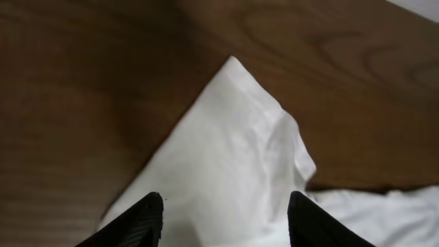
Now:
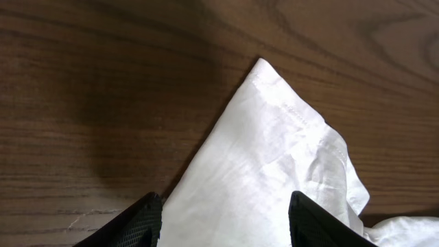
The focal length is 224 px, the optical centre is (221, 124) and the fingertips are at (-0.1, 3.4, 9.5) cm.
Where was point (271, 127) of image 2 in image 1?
[239, 108]
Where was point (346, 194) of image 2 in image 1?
[294, 161]
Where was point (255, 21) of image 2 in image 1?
[228, 30]
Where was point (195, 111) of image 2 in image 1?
[179, 90]
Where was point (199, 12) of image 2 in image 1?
[185, 21]
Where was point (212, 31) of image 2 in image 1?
[195, 35]
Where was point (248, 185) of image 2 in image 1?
[219, 149]
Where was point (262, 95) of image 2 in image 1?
[232, 83]
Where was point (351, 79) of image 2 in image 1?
[302, 77]
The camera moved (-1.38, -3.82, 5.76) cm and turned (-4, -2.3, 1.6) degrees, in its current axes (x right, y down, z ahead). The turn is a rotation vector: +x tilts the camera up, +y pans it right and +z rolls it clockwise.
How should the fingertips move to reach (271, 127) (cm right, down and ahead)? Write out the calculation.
In image 1: (239, 108)
Lens distortion: small
Without the rotation = (239, 108) rotated by (4, 2.3, -1.6) degrees = (248, 91)
Shift in y = 91 - 127 = -36 px
Pixels from centre = 91 - 124 = -33 px
Depth = (focal length × move down - pixels from centre × move ahead) / shift = (224 × (-3.82) - (-33) × 5.76) / (-36) = (-855.68 - (-190.08)) / (-36) = -665.6 / (-36) = 18.5 cm
Right of the camera = (x - centre x) × depth / focal length = (271 - 221) × 18.5 / 224 = 4.1 cm
Down from the camera = (y - centre y) × depth / focal length = (127 - 124) × 18.5 / 224 = 0.2 cm
Offset = (right, down, depth) - fingertips = (4.1, 0.2, 18.5) - (-0.1, 3.4, 9.5) = (4.2, -3.2, 9.0) cm
Is that point where the fingertips would close? no
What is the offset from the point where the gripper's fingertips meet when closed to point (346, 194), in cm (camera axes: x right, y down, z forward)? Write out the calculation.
In image 1: (294, 161)
Lens distortion: small
Without the rotation = (294, 161) rotated by (4, 2.3, -1.6) degrees = (304, 143)
Shift in y = 143 - 194 = -51 px
Pixels from centre = 143 - 124 = 19 px
Depth = (focal length × move down - pixels from centre × move ahead) / shift = (224 × (-3.82) - 19 × 5.76) / (-51) = (-855.68 - 109.44) / (-51) = -965.12 / (-51) = 18.9 cm
Right of the camera = (x - centre x) × depth / focal length = (346 - 221) × 18.9 / 224 = 10.5 cm
Down from the camera = (y - centre y) × depth / focal length = (194 - 124) × 18.9 / 224 = 5.9 cm
Offset = (right, down, depth) - fingertips = (10.5, 5.9, 18.9) - (-0.1, 3.4, 9.5) = (10.6, 2.5, 9.4) cm
Is that point where the fingertips would close? no
